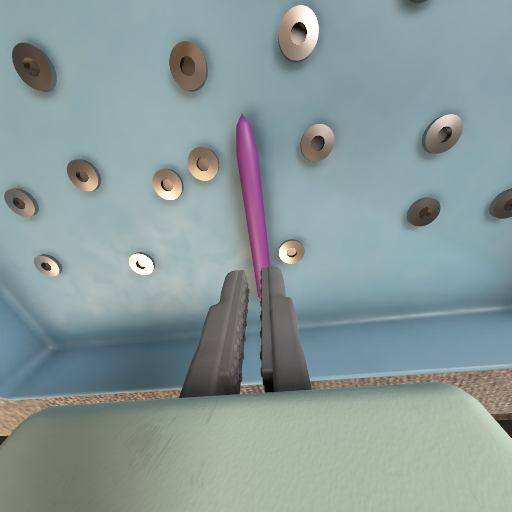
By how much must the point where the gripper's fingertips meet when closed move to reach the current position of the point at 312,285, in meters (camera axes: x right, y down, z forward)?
(0.059, 0.027, 0.074)

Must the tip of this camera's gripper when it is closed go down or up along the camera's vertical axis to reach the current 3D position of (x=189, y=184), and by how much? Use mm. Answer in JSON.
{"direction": "up", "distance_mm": 63}

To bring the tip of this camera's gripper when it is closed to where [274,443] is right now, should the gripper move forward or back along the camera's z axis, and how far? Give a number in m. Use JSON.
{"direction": "back", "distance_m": 0.104}

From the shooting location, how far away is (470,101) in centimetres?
13.7

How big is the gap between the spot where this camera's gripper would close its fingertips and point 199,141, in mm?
102

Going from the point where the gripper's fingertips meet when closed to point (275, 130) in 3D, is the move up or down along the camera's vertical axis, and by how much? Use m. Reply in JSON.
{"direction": "up", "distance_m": 0.096}

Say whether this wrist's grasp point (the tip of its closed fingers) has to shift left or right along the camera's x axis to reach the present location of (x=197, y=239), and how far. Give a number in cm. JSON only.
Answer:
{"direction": "left", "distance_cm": 5.5}

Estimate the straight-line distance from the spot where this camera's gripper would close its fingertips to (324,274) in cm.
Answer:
9.8

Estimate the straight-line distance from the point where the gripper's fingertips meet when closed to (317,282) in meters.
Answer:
0.099

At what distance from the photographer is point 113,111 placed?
14.5 cm

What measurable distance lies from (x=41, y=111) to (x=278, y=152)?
17.6 centimetres

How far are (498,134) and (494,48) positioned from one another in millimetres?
53

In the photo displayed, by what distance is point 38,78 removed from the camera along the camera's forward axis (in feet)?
0.440

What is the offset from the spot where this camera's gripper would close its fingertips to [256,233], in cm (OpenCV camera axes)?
(0.0, -2.2, 3.2)

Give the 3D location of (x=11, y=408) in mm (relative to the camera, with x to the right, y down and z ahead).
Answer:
(-433, 270, 354)

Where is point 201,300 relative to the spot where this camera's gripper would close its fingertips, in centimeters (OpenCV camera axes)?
(-6.0, 4.6, 8.7)

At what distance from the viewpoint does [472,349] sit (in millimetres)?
180

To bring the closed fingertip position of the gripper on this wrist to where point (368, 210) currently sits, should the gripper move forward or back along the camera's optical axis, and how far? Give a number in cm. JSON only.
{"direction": "forward", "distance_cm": 3.7}

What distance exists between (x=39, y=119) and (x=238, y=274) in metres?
0.192

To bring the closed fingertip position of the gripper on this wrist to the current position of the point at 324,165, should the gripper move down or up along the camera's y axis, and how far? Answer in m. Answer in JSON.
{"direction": "up", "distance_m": 0.075}
